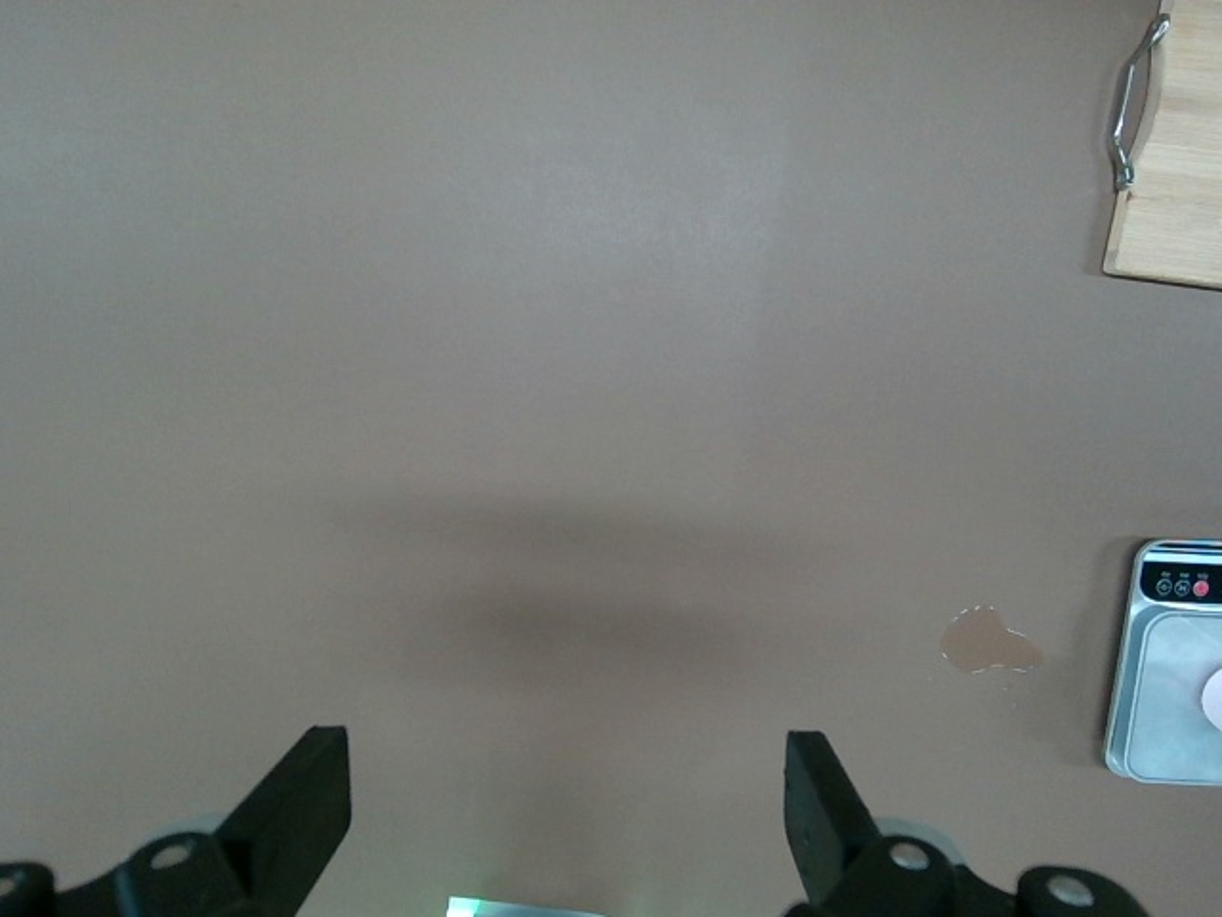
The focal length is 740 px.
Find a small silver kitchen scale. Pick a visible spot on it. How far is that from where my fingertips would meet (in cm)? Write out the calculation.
Where the fingertips would meet: pixel (570, 746), depth ≈ 16.4 cm
Small silver kitchen scale: pixel (1165, 721), depth ≈ 58.0 cm
Ahead = object depth − fingertip depth = 58.0 − 16.4 = 41.6 cm
Right of the fingertips ≈ 44.5 cm
Down from the fingertips ≈ 13.9 cm
Total distance = √(ahead² + right² + down²) = √(41.6² + 44.5² + 13.9²) = 62.5 cm
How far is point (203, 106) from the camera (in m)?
0.539
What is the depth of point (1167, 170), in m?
0.534
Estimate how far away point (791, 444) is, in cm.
58.0
